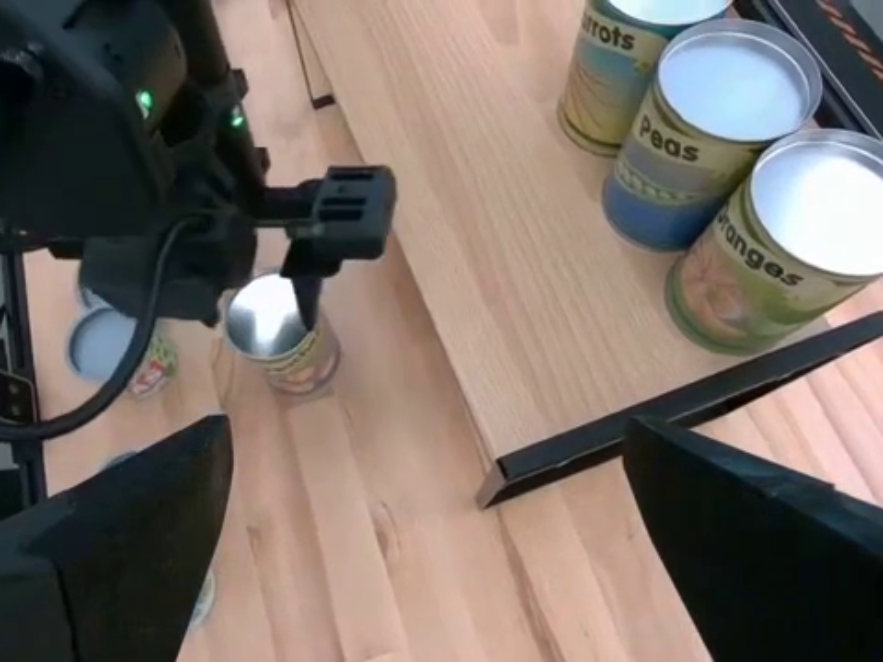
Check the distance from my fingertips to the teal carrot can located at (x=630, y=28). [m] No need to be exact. 0.26 m
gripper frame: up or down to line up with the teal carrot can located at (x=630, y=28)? up
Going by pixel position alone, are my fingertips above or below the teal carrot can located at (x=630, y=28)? below
